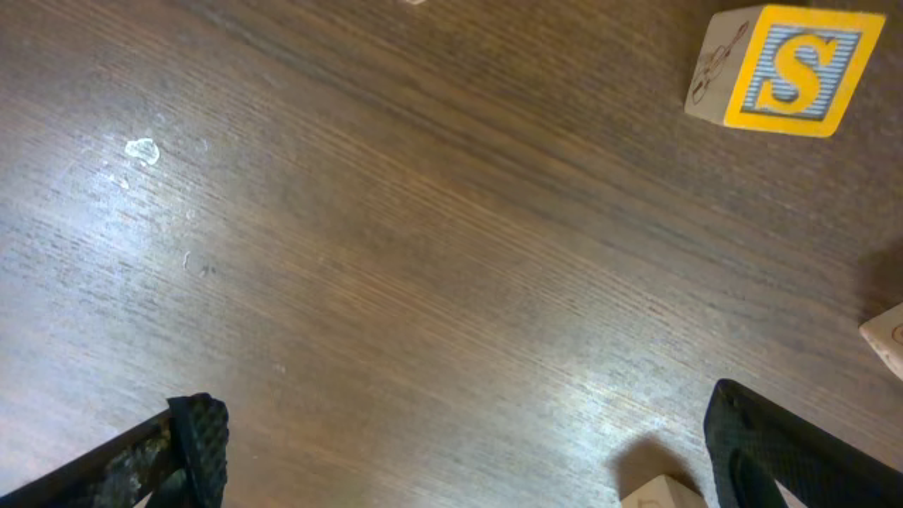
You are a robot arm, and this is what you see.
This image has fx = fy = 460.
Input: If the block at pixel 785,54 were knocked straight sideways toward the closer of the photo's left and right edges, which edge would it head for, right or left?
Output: Right.
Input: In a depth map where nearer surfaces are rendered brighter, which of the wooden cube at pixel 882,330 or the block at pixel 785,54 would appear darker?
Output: The wooden cube.
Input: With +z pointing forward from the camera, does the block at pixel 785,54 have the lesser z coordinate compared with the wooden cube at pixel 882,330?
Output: Yes.
